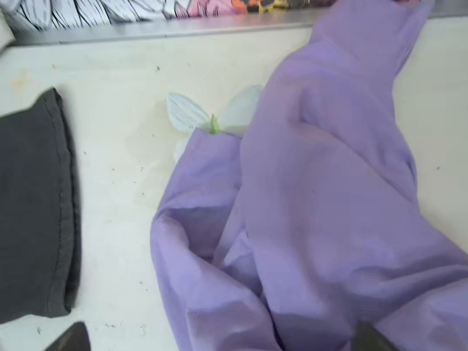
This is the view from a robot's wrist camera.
1. For the next grasp on the lavender cloth at (297,247), shift left or shift right?
right
2. Forward gap along the tool axis between gripper tips and the lavender cloth at (297,247)?
roughly 94mm
